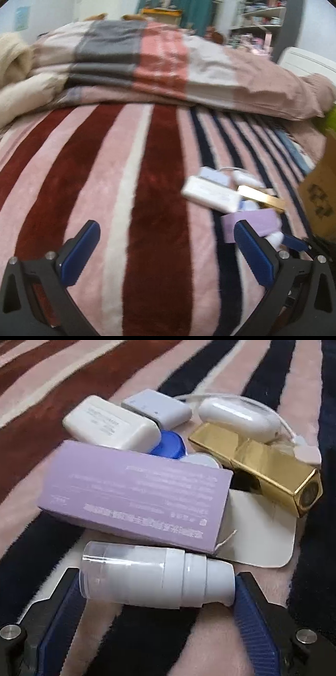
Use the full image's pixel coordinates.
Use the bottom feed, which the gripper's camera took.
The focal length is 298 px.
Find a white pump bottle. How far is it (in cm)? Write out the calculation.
Pixel: (156, 577)
Edge pixels: (154, 608), (160, 546)
Size in the image = √((160 − 154)² + (608 − 546)²) = 62 px
True size ≈ 2.4 cm
Distance = focal length × true size ÷ size in the image = 298 × 2.4 ÷ 62 = 11.5 cm
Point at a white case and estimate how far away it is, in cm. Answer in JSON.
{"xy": [110, 424], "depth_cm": 18.0}
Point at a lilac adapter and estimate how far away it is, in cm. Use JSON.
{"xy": [156, 405], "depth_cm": 20.9}
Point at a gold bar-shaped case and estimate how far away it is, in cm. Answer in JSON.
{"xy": [257, 465], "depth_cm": 13.6}
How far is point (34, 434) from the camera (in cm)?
22.0
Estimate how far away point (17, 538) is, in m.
0.15
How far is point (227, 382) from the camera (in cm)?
24.2
